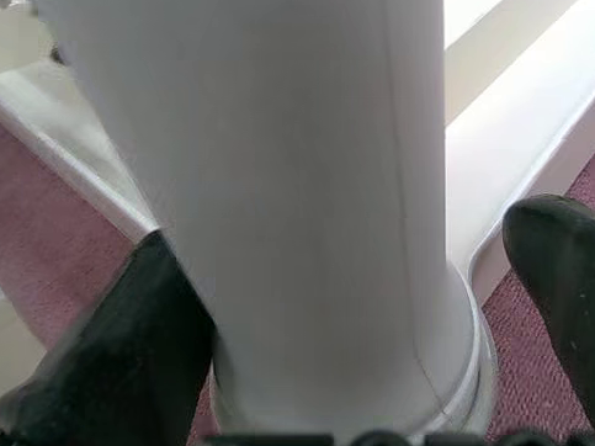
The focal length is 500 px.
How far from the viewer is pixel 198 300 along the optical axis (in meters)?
0.073

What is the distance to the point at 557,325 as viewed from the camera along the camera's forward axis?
7.9 cm

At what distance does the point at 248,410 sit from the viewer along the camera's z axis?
8.2cm

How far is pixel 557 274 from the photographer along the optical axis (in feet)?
0.256

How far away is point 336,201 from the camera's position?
0.057 meters

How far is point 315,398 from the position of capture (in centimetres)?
7.5

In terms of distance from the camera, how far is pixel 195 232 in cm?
6.4

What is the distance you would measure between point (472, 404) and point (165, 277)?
0.057 m

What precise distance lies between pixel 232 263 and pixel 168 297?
0.036ft

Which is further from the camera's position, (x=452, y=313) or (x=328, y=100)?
(x=452, y=313)

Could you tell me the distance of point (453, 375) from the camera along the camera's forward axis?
0.083m

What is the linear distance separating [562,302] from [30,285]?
17.2cm

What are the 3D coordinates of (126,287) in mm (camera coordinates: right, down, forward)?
(-23, 8, 69)

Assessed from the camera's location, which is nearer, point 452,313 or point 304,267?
point 304,267

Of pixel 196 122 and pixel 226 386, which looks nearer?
pixel 196 122

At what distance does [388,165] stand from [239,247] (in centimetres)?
2.0

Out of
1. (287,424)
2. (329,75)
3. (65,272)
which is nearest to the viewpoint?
(329,75)

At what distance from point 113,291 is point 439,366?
1.99 inches

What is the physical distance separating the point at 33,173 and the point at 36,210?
0.026 m

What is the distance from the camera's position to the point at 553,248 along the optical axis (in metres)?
0.079

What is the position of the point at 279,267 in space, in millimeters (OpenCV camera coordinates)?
(-2, 5, 62)

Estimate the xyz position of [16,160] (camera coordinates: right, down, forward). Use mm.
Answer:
(-131, -30, 243)

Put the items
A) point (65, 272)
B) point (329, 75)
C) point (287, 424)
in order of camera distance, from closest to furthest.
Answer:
point (329, 75) < point (287, 424) < point (65, 272)
